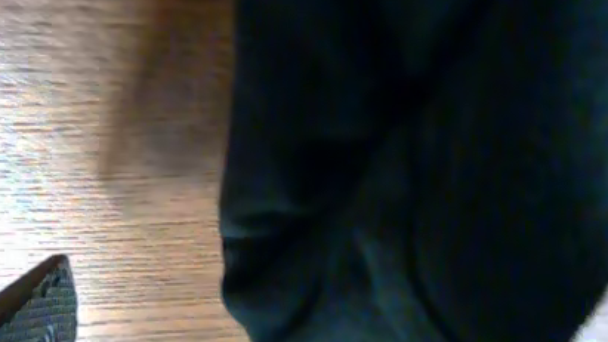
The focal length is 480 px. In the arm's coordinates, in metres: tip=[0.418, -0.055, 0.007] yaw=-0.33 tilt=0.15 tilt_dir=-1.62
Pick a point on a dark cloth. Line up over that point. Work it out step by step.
Dark cloth: at (383, 27)
Where the gripper would land: (238, 279)
Gap right in the picture ≈ 0.020 m
Gap up in the picture ≈ 0.053 m
Picture right, in the arm's axes = (cos(yaw), sin(yaw)) = (cos(-0.33), sin(-0.33)) = (0.946, -0.324)
Picture up, in the arm's axes = (-sin(yaw), cos(yaw)) = (0.324, 0.946)
Move = gap right × picture right + gap up × picture up = 0.020 × (0.946, -0.324) + 0.053 × (0.324, 0.946) = (0.036, 0.044) m
New position = tip + move = (0.418, -0.055) + (0.036, 0.044) = (0.454, -0.011) m
Distance to move = √(0.036² + 0.044²) = 0.057 m
Lined up before the move (within 0.02 m)? 0.057 ≥ 0.02, so no
